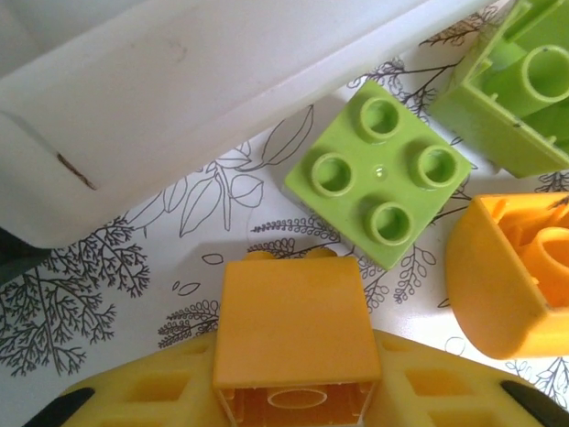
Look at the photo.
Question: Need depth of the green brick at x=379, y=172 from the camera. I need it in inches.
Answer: 3.1 in

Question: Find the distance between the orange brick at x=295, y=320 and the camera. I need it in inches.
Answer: 2.9 in

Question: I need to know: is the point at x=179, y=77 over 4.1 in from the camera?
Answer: No

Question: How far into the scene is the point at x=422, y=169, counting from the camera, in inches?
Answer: 2.9 in

